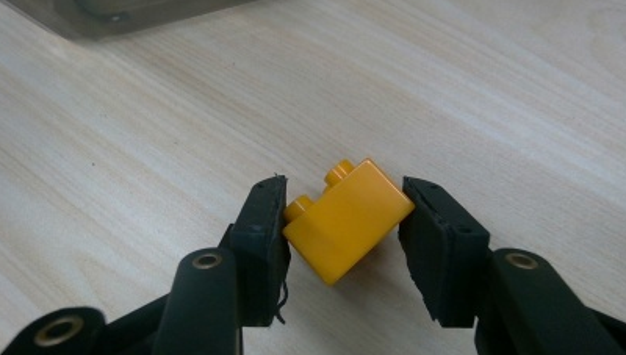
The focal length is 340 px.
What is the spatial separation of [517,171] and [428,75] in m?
0.05

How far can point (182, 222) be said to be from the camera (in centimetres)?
13.1

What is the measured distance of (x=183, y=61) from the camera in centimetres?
14.8

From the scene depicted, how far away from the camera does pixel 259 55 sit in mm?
146

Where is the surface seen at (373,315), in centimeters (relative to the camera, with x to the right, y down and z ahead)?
(2.1, 4.8, 11.7)

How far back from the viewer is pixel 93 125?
144 millimetres

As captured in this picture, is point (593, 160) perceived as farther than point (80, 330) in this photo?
Yes

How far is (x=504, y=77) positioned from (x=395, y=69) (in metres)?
0.04

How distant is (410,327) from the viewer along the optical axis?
11.5cm

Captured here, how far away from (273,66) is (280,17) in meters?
0.02

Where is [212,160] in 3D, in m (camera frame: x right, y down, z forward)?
(-0.040, -0.007, 0.136)

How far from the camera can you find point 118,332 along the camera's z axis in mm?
59

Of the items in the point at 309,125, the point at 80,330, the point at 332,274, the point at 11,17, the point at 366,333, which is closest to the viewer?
the point at 80,330

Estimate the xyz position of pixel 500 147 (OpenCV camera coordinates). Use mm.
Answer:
(71, -11, 127)

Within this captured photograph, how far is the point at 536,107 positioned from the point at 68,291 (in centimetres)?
19.2

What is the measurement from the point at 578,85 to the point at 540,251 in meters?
0.07

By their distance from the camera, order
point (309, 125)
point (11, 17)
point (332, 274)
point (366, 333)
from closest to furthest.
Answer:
1. point (332, 274)
2. point (366, 333)
3. point (309, 125)
4. point (11, 17)

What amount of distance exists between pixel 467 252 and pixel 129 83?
0.484 feet

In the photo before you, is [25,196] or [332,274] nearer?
[332,274]

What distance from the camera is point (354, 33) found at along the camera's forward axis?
14.5cm

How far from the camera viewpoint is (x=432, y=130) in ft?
0.43

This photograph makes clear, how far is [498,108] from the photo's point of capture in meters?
0.13

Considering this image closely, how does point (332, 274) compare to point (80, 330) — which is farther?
point (332, 274)
